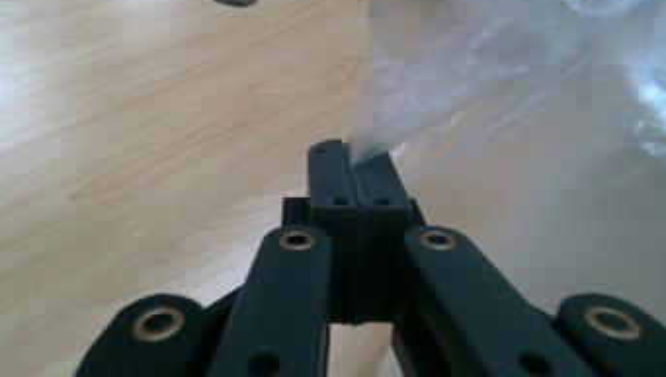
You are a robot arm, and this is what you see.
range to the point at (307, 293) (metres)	0.06
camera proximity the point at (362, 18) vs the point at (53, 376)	point at (53, 376)
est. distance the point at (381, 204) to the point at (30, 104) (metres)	0.23
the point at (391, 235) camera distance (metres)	0.09
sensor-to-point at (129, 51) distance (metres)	0.29
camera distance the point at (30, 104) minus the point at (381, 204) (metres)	0.14
